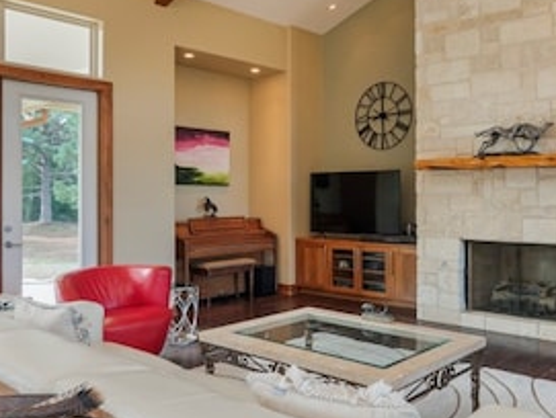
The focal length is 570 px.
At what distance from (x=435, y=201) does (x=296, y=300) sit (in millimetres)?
2249

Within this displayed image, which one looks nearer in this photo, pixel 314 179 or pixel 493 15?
pixel 493 15

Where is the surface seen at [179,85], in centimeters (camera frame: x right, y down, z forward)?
(-116, -153, 720)

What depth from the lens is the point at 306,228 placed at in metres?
7.61

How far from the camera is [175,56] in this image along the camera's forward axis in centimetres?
653

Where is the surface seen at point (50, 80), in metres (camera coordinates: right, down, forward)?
(-1.99, -1.15, 5.37)

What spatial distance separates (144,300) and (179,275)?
84.0 inches

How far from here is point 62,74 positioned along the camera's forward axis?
17.8ft

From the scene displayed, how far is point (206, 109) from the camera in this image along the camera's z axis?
24.5 feet

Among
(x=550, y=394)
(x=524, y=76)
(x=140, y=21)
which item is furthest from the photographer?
(x=140, y=21)

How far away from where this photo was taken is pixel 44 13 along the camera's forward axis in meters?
5.46

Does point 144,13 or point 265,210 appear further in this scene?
point 265,210

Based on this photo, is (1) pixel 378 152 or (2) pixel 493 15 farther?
(1) pixel 378 152

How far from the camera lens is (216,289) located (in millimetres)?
7132

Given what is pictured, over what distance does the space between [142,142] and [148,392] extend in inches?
188

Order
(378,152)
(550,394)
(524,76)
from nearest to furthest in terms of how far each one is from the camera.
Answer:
(550,394) → (524,76) → (378,152)

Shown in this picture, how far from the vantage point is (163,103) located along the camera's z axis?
6.15 meters

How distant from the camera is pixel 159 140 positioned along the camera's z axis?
6.14 meters

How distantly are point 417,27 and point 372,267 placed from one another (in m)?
2.76

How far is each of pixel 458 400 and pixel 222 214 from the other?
15.3 feet

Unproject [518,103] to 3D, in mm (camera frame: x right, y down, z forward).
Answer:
(2194, -963, 4974)

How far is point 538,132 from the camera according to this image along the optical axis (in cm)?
479

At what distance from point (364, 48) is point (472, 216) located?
305cm
